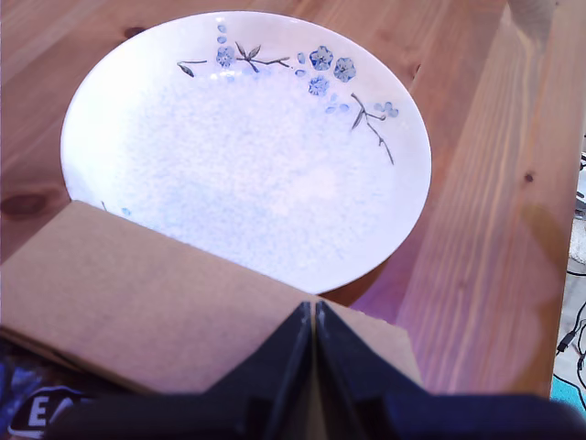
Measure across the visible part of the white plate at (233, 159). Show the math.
True span ≈ 19.4 cm
Edge pixels: (91, 70), (423, 203)
Span in pixels = sqrt((423 - 91)^2 + (203 - 70)^2) = 358 px
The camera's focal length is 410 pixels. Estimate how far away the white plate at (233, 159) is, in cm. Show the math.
Depth = focal length * true span / span in pixels = 410 * 19.4 / 358 = 22.2 cm
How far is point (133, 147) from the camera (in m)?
0.233
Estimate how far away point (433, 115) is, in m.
0.298
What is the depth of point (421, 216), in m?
0.255
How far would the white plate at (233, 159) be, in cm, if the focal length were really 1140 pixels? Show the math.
Depth = focal length * true span / span in pixels = 1140 * 19.4 / 358 = 61.8 cm
